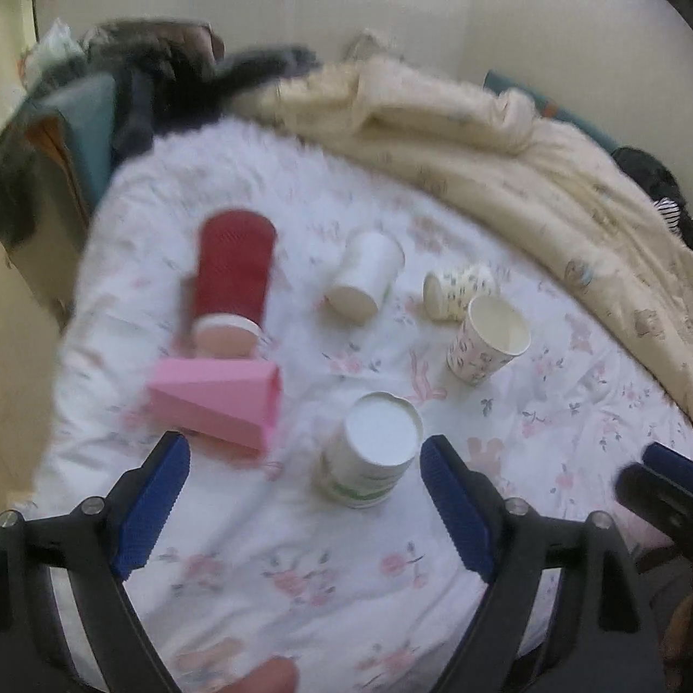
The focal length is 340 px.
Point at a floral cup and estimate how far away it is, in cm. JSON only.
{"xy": [489, 339], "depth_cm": 27.4}
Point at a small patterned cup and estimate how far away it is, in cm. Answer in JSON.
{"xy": [457, 291], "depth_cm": 32.2}
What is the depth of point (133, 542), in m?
0.065
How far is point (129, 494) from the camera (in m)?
0.075
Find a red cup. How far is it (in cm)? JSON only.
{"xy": [234, 283], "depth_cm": 28.7}
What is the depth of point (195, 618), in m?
0.168
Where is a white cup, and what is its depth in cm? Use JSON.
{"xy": [364, 280], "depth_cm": 30.8}
